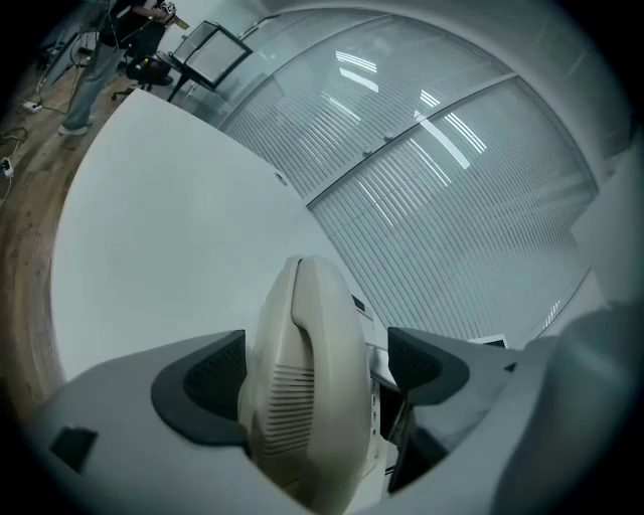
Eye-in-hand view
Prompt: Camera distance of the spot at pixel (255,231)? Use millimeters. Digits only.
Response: 229

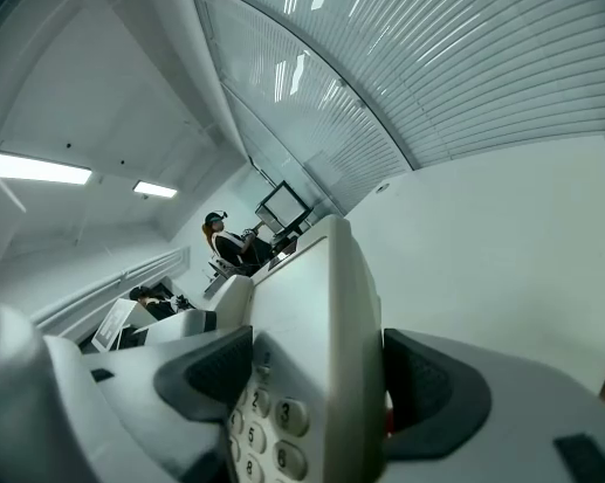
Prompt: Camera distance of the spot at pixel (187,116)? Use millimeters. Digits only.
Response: 2529

